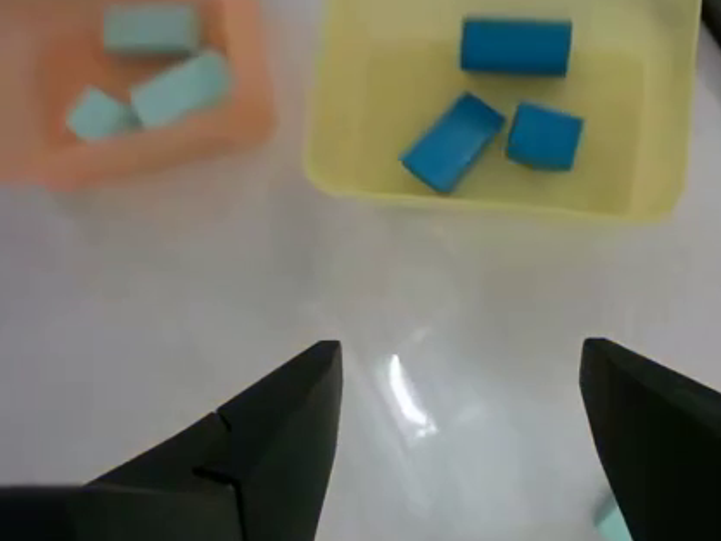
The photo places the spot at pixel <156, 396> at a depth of 378mm.
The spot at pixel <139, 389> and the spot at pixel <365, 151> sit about 213mm from each other.
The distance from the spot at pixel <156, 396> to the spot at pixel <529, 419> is 237mm.
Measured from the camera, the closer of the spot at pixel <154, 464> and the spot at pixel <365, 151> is the spot at pixel <154, 464>.
